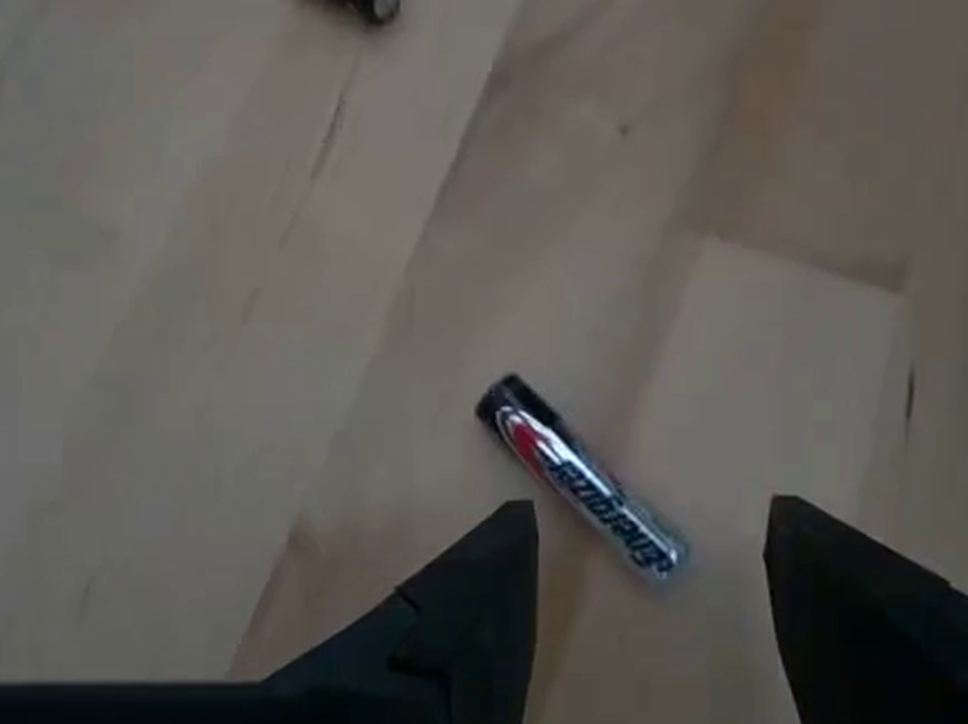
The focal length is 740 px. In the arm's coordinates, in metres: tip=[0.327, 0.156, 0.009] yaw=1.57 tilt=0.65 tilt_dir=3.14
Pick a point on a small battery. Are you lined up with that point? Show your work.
Small battery: at (515, 414)
Spot straight below the gripper: (633, 541)
Error right in the image ≈ -0.020 m
Error up in the image ≈ 0.021 m
Image right, in the arm's axes = (cos(yaw), sin(yaw)) = (cos(1.57), sin(1.57)) = (0.001, 1.000)
Image up, in the arm's axes = (-sin(yaw), cos(yaw)) = (-1.000, 0.001)
Move = error right * image right + error up * image up = -0.020 * (0.001, 1.000) + 0.021 * (-1.000, 0.001) = (-0.021, -0.020) m
Target = tip + move = (0.327, 0.156) + (-0.021, -0.020) = (0.306, 0.136) m
Distance to move = sqrt((-0.021)^2 + (-0.020)^2) = 0.029 m
Lined up (within 0.02 m)? 0.029 >= 0.02, so no
